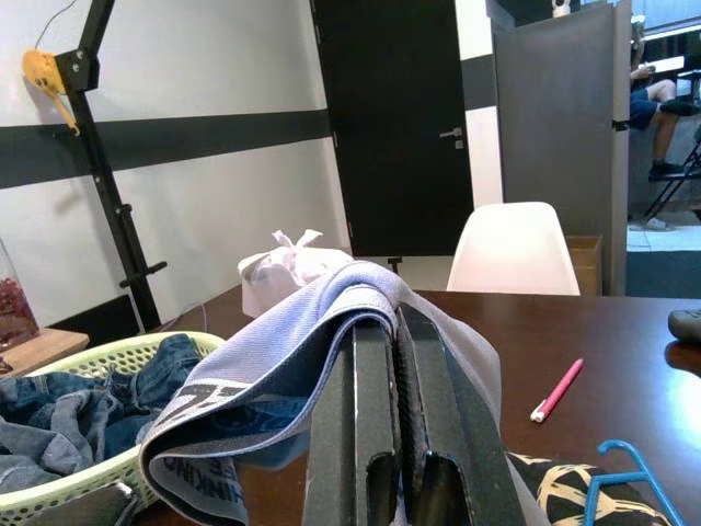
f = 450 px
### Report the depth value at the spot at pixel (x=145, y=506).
42.5cm

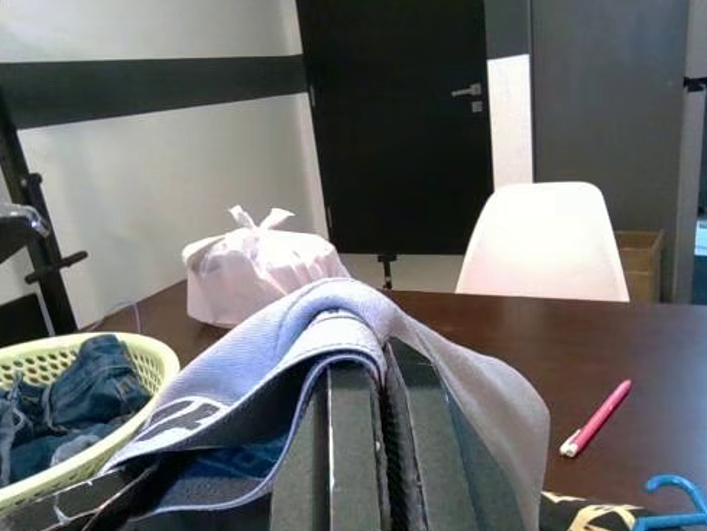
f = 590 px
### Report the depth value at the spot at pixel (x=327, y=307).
12.1cm

